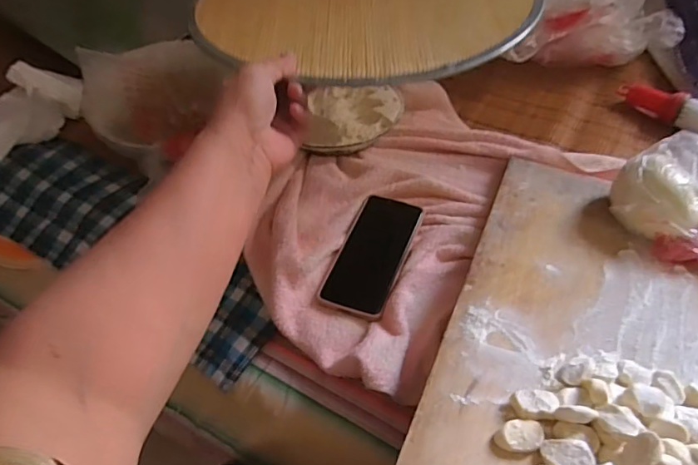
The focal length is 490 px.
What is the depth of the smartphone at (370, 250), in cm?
56.2
